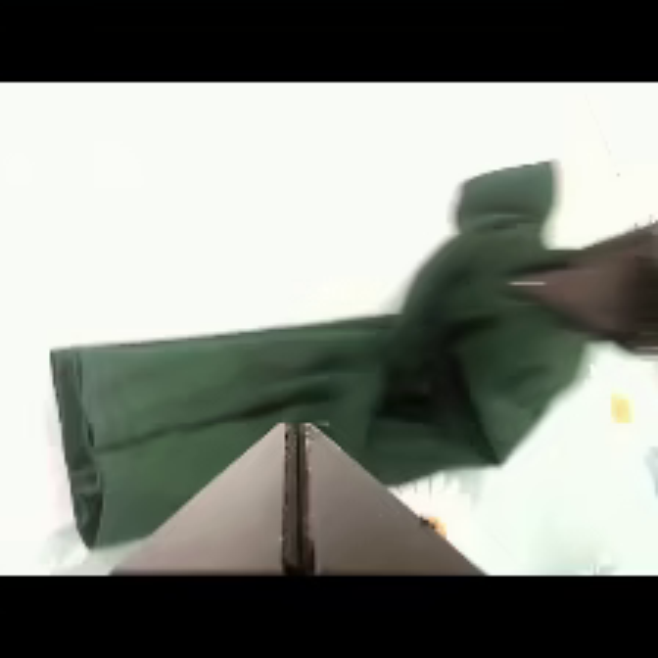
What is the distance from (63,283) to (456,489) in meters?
0.35

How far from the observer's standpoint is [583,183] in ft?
2.67

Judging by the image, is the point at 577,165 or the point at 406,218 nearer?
the point at 406,218

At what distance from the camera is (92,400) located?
17.47 inches

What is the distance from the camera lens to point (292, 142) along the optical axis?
59.0 cm

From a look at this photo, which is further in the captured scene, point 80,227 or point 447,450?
point 447,450

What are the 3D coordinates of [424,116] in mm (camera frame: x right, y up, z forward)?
(116, 220, 692)

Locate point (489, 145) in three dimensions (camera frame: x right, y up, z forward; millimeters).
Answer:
(191, 204, 737)

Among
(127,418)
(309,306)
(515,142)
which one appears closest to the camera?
(127,418)

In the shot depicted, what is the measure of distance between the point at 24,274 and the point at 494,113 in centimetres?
53.3

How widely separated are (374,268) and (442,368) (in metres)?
0.10

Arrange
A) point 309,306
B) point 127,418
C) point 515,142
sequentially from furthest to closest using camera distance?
point 515,142, point 309,306, point 127,418

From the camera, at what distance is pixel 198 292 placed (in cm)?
50.5

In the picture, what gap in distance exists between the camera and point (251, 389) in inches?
19.88

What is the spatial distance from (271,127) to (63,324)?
24.8cm

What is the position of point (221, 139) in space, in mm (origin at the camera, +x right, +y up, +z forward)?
(-66, 157, 552)

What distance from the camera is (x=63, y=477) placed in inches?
16.69

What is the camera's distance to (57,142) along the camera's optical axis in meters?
0.48

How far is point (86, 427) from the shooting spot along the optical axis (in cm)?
43.8

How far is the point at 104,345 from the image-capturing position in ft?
1.50

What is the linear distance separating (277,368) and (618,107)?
2.141ft

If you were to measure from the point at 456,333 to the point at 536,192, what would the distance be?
222 mm

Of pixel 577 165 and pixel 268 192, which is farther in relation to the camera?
pixel 577 165
